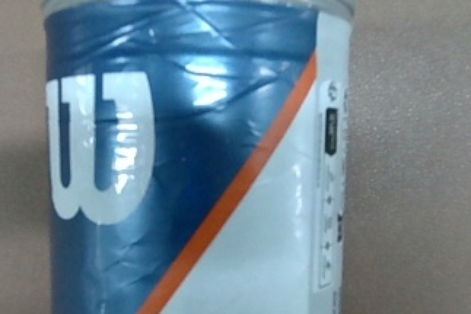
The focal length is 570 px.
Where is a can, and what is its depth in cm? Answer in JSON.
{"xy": [196, 73], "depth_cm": 10.8}
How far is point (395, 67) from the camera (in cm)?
17.5
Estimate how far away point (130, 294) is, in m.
0.114
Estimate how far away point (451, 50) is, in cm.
17.4
